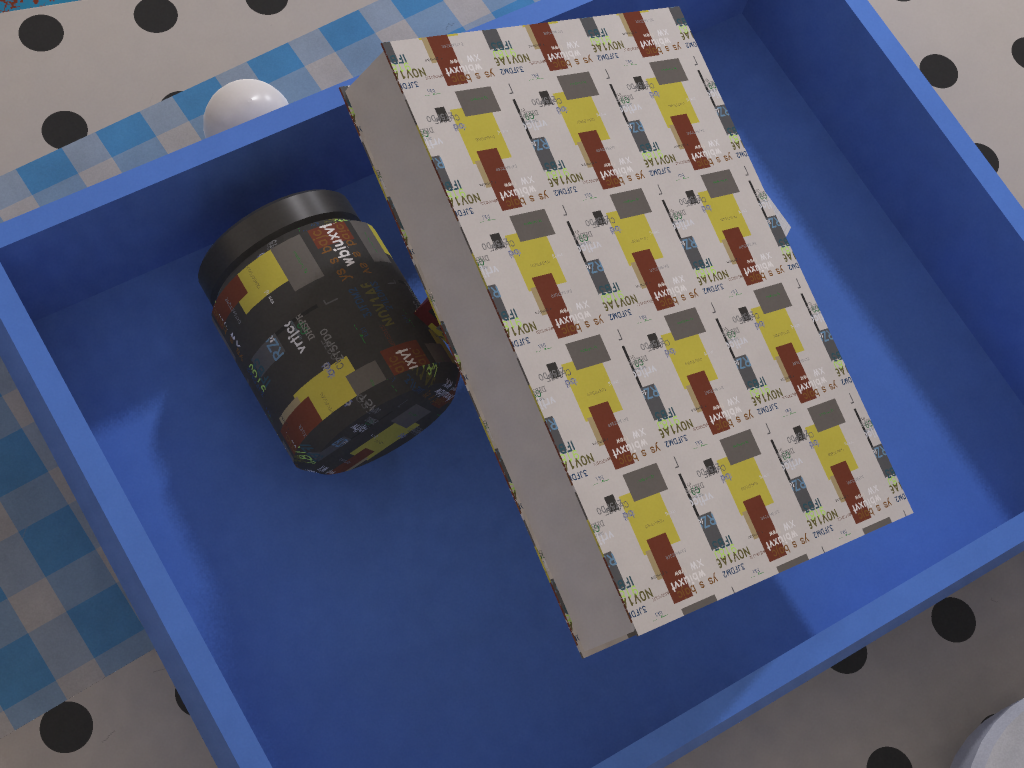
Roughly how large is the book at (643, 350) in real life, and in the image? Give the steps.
Physical size ≈ 22.8 cm
Edges: (500, 28), (748, 586)
Size in pixels = √((748 - 500)² + (586 - 28)²) = 611 px
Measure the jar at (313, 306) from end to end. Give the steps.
Physical size ≈ 11.4 cm
Edges: (257, 209), (395, 448)
Size in pixels = √((395 - 257)² + (448 - 209)²) = 276 px
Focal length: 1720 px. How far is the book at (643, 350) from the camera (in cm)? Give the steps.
Distance from the camera = focal length × physical size / size in pixels = 1720 × 22.8 / 611 = 64.2 cm
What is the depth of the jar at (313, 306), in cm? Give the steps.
Distance from the camera = focal length × physical size / size in pixels = 1720 × 11.4 / 276 = 71.0 cm
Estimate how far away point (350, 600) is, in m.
0.70
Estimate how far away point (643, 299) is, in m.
0.64
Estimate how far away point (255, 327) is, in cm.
67.4
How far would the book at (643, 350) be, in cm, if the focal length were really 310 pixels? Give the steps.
Distance from the camera = focal length × physical size / size in pixels = 310 × 22.8 / 611 = 11.6 cm
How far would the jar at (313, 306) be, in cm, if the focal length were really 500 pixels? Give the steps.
Distance from the camera = focal length × physical size / size in pixels = 500 × 11.4 / 276 = 20.7 cm
